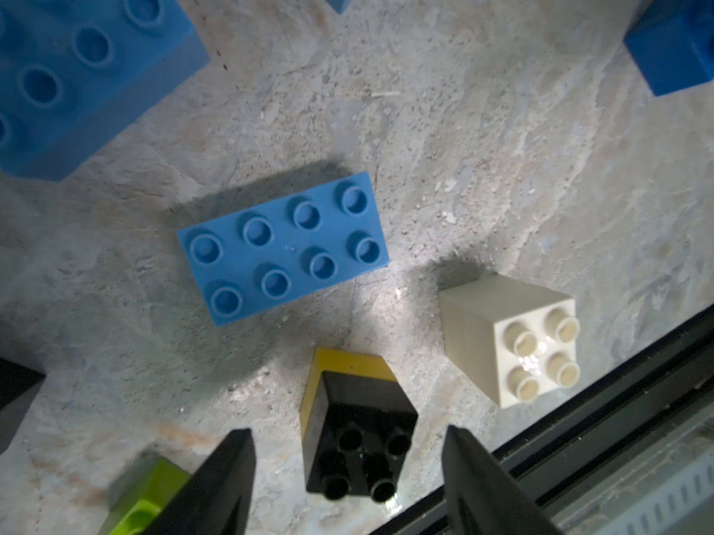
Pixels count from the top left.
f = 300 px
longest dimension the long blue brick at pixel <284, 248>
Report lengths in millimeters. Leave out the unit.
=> 63
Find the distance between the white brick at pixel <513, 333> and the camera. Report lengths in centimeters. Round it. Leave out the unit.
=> 10
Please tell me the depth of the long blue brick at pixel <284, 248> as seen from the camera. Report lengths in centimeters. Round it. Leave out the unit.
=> 10
